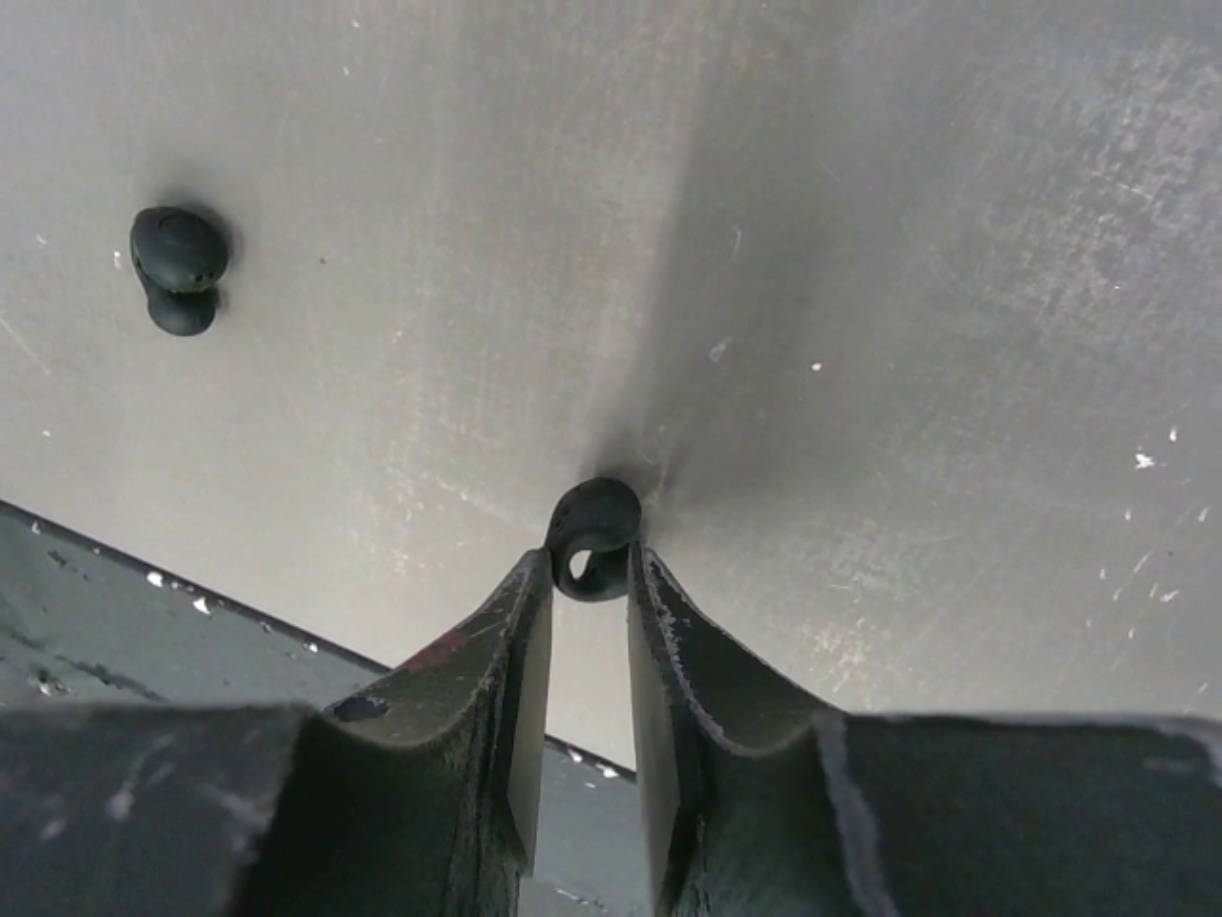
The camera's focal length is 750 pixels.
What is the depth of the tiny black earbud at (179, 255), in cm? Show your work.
Real span ≈ 2.6 cm
Endpoints: (179, 209), (179, 335)
Apparent span = 335 − 209 = 126 px
Distance from the camera = focal length × real span ÷ apparent span = 750 × 2.6 ÷ 126 = 15.5 cm
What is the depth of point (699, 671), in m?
0.087
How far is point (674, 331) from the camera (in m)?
0.135
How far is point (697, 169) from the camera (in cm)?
12.0
